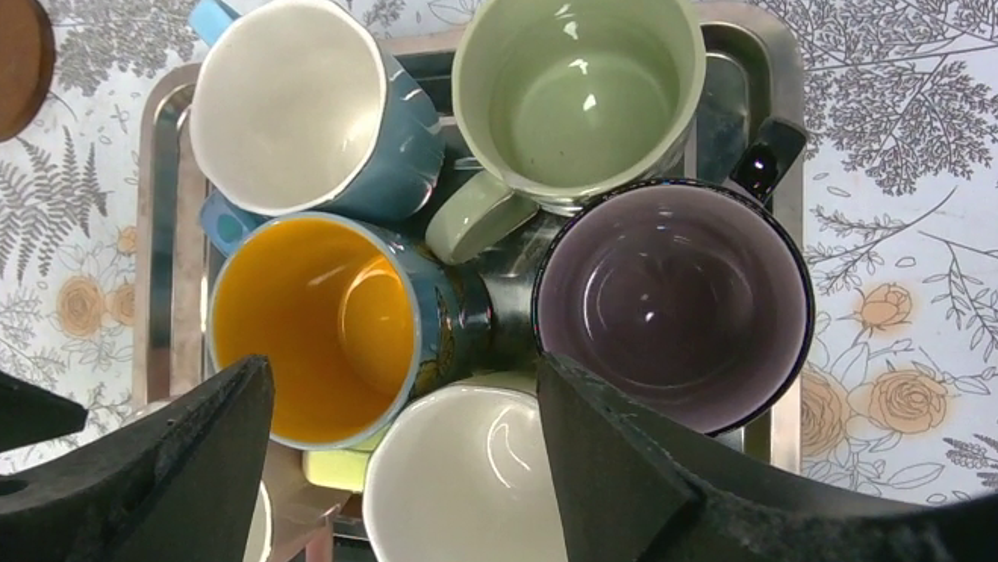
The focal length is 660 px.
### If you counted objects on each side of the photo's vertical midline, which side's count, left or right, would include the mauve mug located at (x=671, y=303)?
right

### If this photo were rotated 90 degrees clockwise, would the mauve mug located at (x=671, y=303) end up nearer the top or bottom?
bottom

